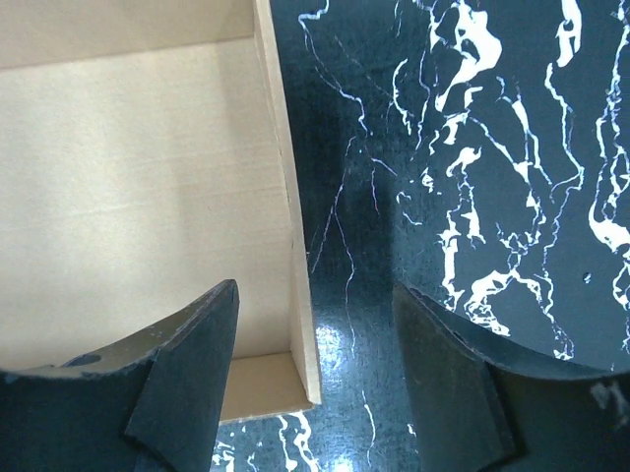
From the lens, point column 501, row 27 is about 21 centimetres away.
Seen from the camera, point column 76, row 345 lies at a depth of 22 centimetres.
The estimated depth of point column 349, row 425 from the camera is 24 centimetres.
As for point column 170, row 349 and point column 217, row 154, the farther away is point column 217, row 154.
The range from the camera to point column 99, row 151 is 21 centimetres.
